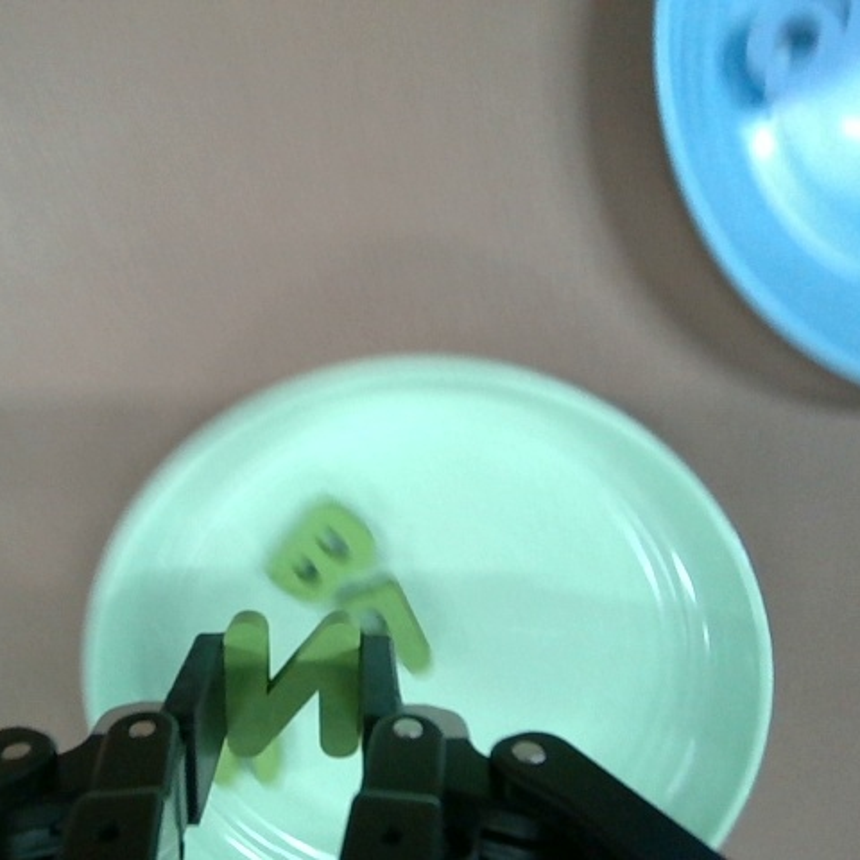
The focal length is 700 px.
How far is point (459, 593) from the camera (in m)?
0.218
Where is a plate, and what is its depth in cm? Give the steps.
Pixel: (570, 568)
Opposite edges: (127, 510), (767, 634)
Apparent size = sqrt((767 - 127)^2 + (634 - 510)^2) = 652 px
Actual size: about 18.1 cm
Distance = focal length * actual size / apparent size = 700 * 18.1 / 652 = 19.4 cm
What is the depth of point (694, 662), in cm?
21.0
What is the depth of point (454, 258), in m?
0.204
